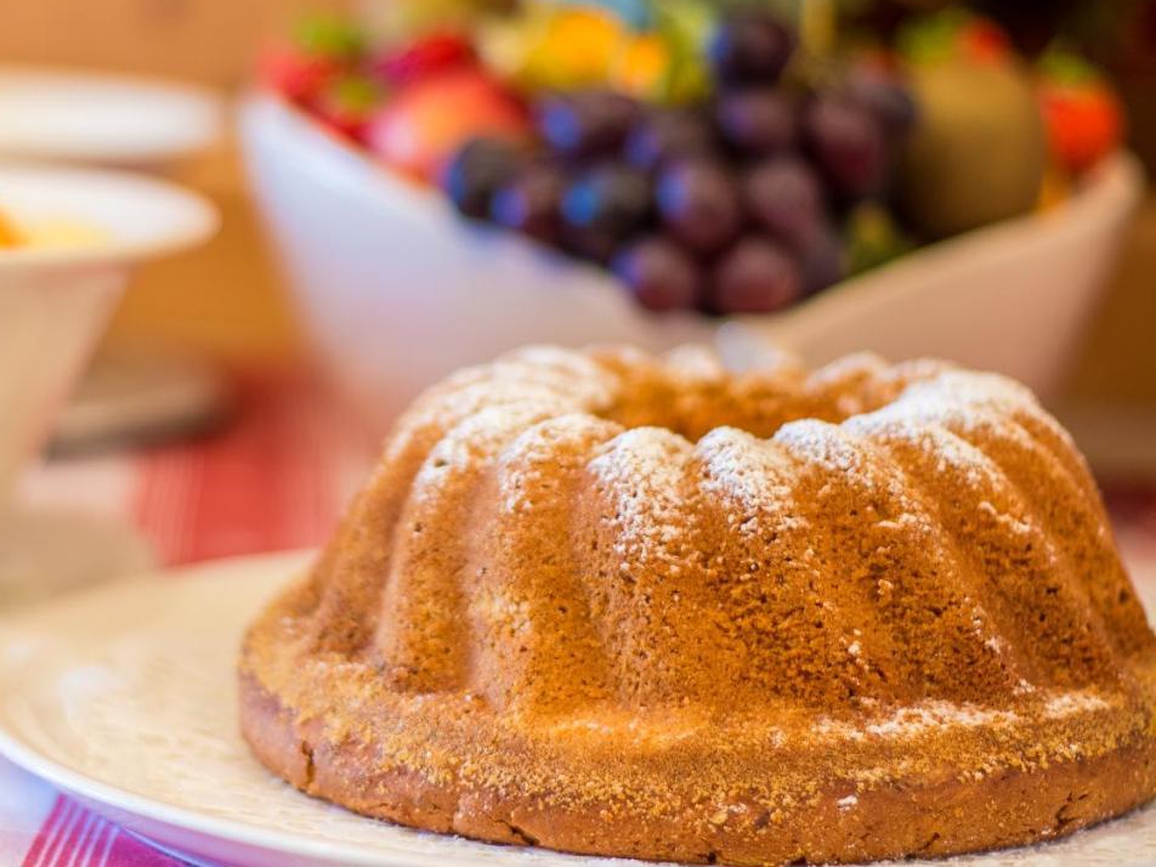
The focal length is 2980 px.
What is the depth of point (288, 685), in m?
0.778
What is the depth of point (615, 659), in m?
0.745
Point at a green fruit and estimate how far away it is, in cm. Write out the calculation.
Pixel: (972, 147)
Opposite edges: (945, 236), (996, 62)
Apparent span = √((996 - 945)² + (236 - 62)²) = 181 px
True span ≈ 6.6 cm
Depth = focal length · true span / apparent span = 2980 · 6.6 / 181 = 108.7 cm
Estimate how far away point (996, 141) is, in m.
1.073
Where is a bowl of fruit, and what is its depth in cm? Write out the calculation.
Pixel: (689, 202)
Opposite edges: (260, 196), (1137, 196)
Apparent span = 1137 - 260 = 877 px
True span ≈ 31.1 cm
Depth = focal length · true span / apparent span = 2980 · 31.1 / 877 = 105.7 cm
